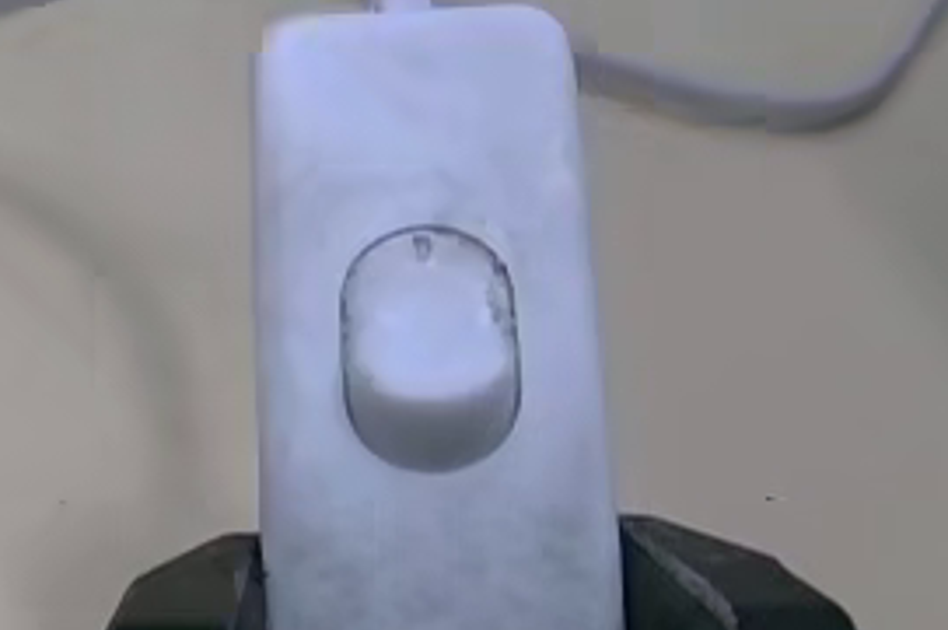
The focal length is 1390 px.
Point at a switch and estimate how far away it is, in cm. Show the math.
Position in the image: (414, 421)
Endpoints: (430, 225), (430, 470)
Size in the image = 470 − 225 = 245 px
True size ≈ 1.7 cm
Depth = focal length × true size ÷ size in the image = 1390 × 1.7 ÷ 245 = 9.6 cm
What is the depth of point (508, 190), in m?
0.096
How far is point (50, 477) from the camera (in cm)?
16.5
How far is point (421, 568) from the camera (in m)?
0.091
